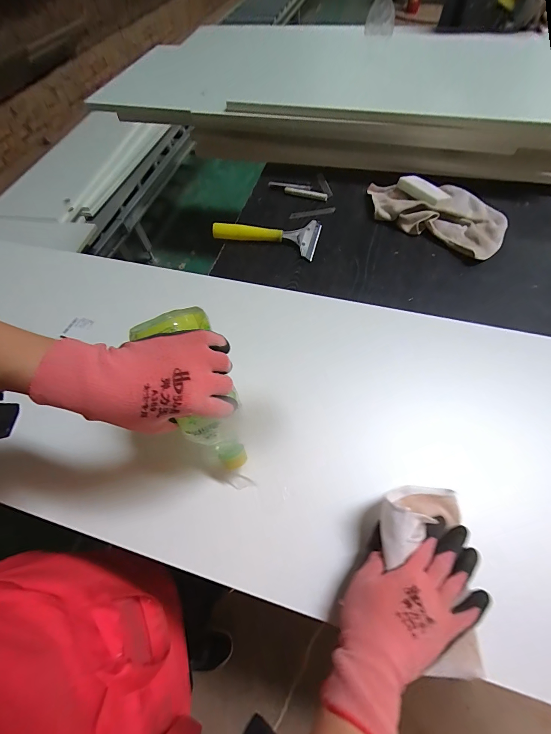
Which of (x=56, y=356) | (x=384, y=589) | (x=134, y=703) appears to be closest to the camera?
(x=56, y=356)

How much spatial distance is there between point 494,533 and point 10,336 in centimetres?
73.0

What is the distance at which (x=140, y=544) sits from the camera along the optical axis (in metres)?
0.35

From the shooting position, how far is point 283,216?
0.68m

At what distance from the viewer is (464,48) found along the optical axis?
1159 mm

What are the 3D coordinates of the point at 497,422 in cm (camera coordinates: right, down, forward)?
(39.1, 9.8, 55.0)

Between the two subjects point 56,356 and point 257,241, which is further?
point 257,241

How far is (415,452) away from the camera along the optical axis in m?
0.61

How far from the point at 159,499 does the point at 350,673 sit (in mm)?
253

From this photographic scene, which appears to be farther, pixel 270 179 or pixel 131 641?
pixel 270 179

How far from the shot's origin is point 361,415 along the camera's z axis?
0.62 m

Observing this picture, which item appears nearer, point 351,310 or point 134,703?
point 134,703

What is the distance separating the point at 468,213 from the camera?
0.64m

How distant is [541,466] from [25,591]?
74.9 centimetres

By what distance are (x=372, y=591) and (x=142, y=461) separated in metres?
0.29

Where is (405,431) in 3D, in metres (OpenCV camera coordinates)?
(0.251, 0.126, 0.604)

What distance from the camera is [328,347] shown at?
0.59 metres

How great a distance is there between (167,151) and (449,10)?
147.2 centimetres

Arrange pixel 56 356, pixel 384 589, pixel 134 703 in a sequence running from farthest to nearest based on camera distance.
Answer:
pixel 134 703 → pixel 384 589 → pixel 56 356

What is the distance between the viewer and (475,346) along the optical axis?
0.51 metres

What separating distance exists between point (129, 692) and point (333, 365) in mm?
529

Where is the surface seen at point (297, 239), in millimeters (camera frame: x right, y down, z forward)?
(43, -257, 626)

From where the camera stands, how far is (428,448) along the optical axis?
0.60 metres
